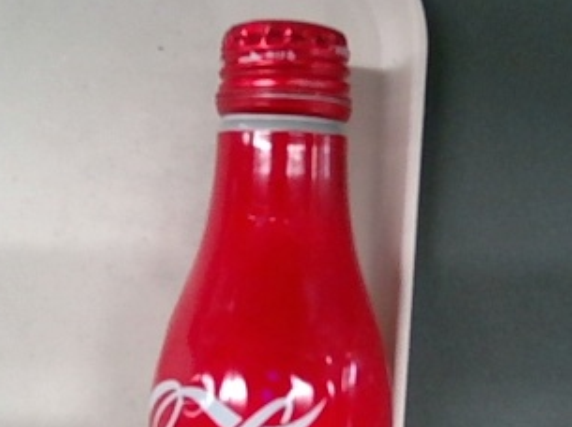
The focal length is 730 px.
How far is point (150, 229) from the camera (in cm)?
19.0
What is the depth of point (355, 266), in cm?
16.0
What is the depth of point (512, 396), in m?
0.20
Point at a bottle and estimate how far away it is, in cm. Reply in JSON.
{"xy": [270, 394], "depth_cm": 14.1}
